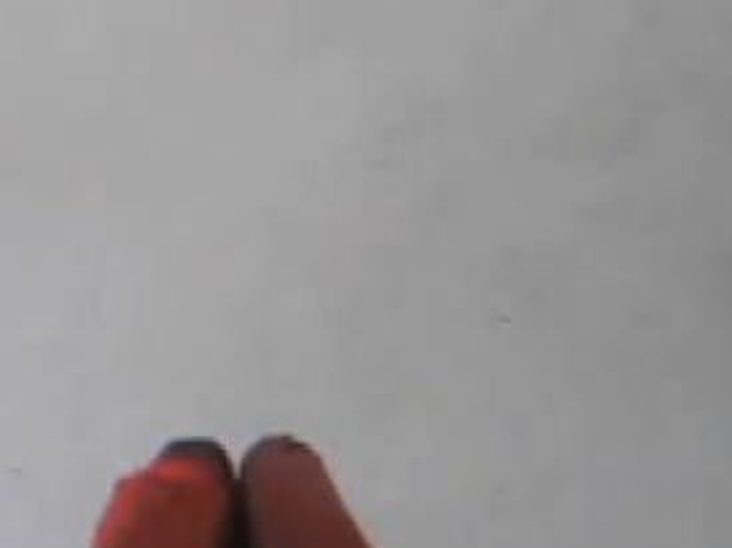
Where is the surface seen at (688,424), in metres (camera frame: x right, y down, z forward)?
(0.066, 0.031, 0.286)

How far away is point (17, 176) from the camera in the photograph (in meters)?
0.30

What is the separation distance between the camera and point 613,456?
0.29 meters

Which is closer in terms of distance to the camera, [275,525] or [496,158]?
[275,525]

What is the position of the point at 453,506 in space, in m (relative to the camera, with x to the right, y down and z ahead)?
(0.018, 0.050, 0.290)

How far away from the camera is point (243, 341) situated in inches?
11.57

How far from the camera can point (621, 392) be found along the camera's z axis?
28.7cm

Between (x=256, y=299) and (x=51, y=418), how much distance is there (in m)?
0.06

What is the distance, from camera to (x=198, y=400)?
0.966 feet

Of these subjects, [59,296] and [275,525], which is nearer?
[275,525]

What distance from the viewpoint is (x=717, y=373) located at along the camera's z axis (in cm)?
28.5

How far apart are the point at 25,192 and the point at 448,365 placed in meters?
0.10

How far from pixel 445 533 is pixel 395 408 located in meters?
0.03

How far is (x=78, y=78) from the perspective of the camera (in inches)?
11.70

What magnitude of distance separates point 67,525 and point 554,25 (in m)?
0.16

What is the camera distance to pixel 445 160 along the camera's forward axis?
290 mm

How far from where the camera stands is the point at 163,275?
0.969 ft

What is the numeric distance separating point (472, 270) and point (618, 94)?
4.9cm

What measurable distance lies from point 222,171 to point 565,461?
3.83 inches

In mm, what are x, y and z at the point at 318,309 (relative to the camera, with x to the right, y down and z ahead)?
(-11, 8, 292)

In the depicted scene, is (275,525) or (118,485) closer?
(275,525)
